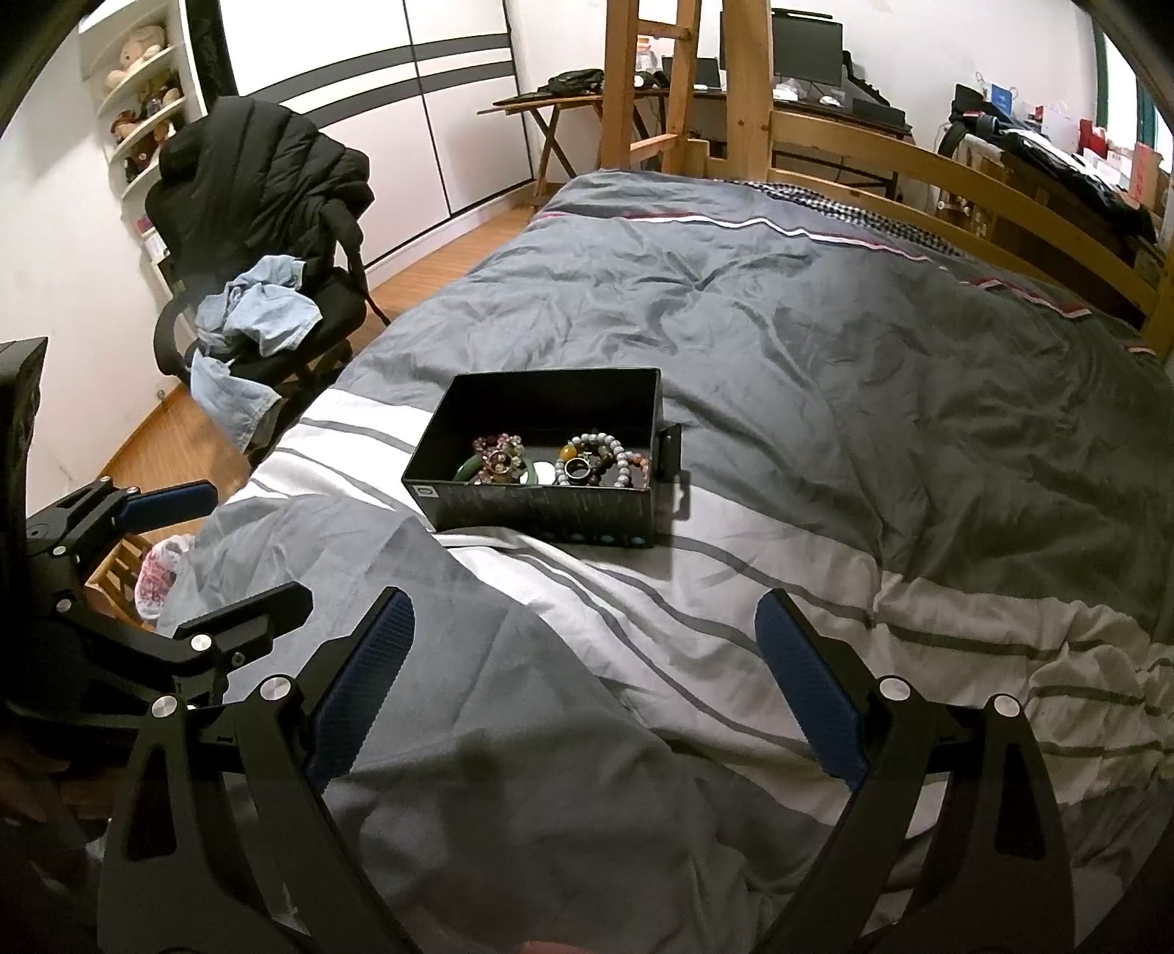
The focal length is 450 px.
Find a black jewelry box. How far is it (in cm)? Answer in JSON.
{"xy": [548, 409], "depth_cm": 38.2}
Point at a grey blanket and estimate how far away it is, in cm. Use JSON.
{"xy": [923, 442], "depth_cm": 33.8}
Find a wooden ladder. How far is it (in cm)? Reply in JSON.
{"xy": [617, 150], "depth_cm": 65.5}
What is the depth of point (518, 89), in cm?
196.8
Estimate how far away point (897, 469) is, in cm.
32.4
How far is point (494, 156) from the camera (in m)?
2.128
